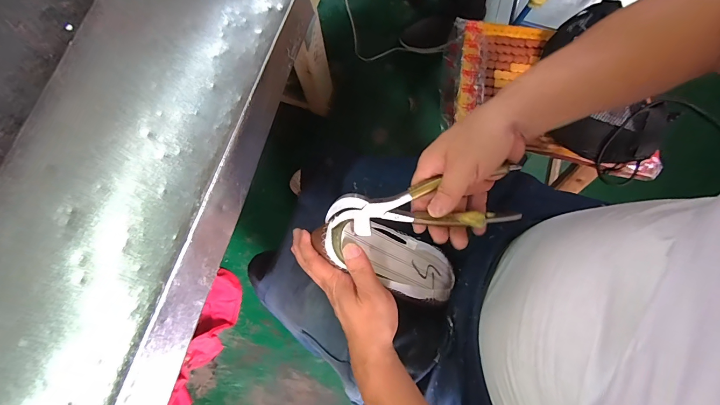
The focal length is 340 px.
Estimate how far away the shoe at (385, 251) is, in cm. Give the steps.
Edge pixels: (316, 229), (453, 287)
Real span across the line of sight ≈ 18.3 cm
Span in pixels = √((453 - 316)² + (287 - 229)²) = 149 px
Depth = focal length × real span / span in pixels = 340 × 18.3 / 149 = 41.8 cm
